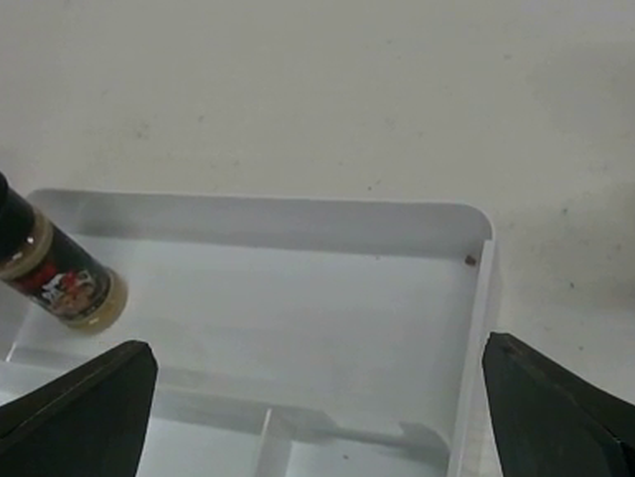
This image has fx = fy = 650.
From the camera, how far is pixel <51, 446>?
Seen from the camera, pixel <51, 446> lies at a depth of 9.6 cm.
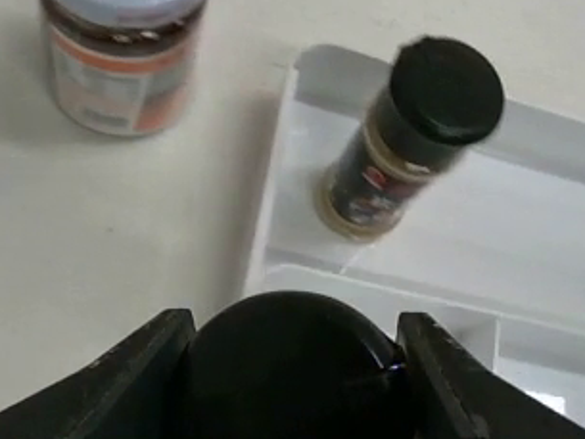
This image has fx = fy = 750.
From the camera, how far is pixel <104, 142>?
Seen from the camera, pixel <104, 142> lies at a depth of 32.6 cm.
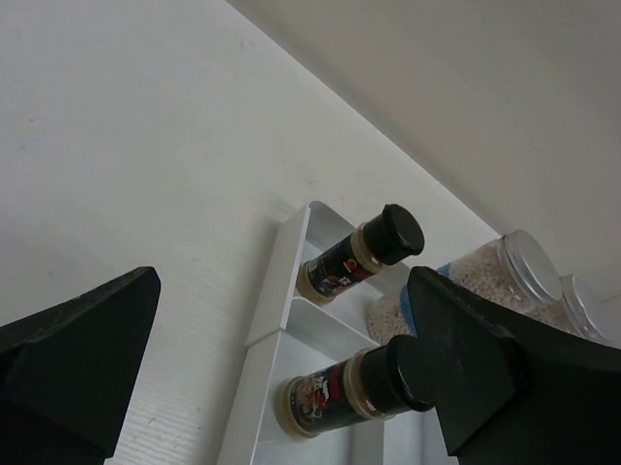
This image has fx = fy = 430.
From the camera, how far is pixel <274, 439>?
Seen from the camera, pixel <274, 439> lies at a depth of 27.2 cm.
